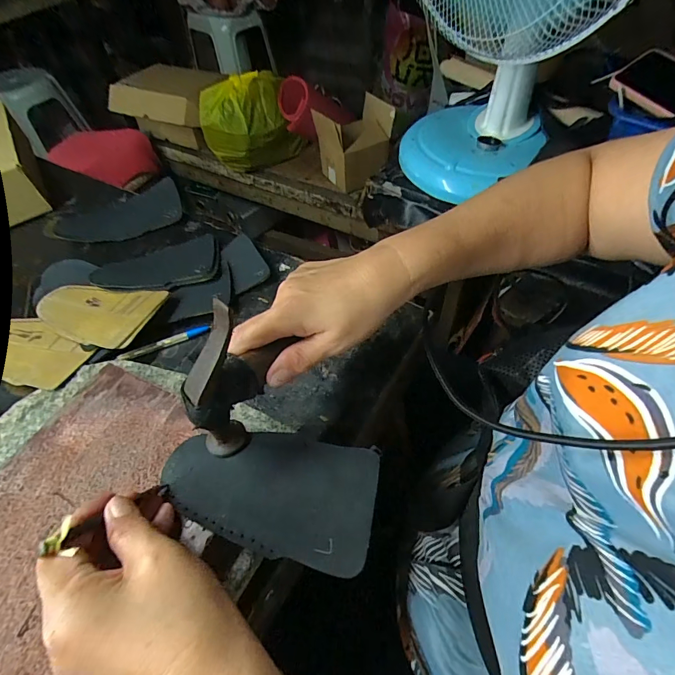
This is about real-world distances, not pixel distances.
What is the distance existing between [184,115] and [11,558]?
1152mm

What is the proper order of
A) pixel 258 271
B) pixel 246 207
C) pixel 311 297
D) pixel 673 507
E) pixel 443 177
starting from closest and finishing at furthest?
pixel 673 507 → pixel 311 297 → pixel 258 271 → pixel 443 177 → pixel 246 207

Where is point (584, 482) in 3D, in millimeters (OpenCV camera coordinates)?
(131, 77, 205)

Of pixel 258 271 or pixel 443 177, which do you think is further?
pixel 443 177

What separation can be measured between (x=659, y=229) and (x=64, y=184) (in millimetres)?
732

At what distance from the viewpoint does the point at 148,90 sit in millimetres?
1129

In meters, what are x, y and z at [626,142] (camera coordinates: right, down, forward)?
(0.223, -0.151, 0.301)

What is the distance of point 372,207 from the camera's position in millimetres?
733

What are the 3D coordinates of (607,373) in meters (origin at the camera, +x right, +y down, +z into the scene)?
(0.144, 0.019, 0.207)

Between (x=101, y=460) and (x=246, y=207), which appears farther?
(x=246, y=207)

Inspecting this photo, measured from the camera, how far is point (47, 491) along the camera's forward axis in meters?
0.282

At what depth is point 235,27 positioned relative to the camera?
186.6 cm

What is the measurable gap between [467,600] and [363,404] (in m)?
0.166

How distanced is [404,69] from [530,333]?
191.6 centimetres

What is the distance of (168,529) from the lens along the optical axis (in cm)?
25.2

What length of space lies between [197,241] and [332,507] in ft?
1.254

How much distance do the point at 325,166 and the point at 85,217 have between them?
2.084 ft

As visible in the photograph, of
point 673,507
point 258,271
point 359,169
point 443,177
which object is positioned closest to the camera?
point 673,507

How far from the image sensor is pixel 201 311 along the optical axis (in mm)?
418

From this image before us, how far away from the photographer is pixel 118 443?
0.302 meters

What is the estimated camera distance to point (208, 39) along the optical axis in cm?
194.5

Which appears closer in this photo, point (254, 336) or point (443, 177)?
point (254, 336)

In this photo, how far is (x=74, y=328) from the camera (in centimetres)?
41.8
